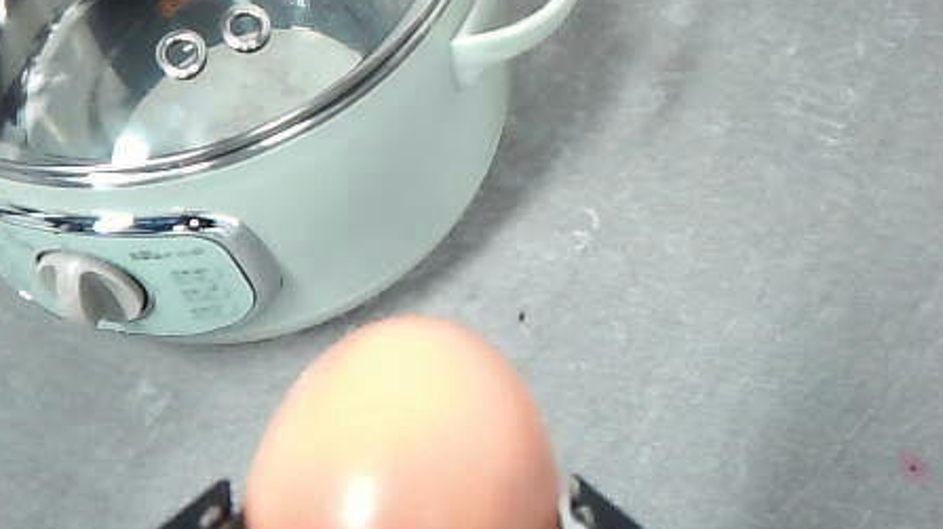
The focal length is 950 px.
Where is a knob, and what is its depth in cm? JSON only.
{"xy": [93, 291], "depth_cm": 34.0}
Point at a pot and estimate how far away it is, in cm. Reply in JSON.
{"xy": [201, 112], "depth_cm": 45.3}
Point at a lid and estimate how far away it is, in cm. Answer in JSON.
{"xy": [125, 41], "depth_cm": 46.5}
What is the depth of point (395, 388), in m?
0.116
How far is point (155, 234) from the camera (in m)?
0.319
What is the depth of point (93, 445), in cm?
41.1
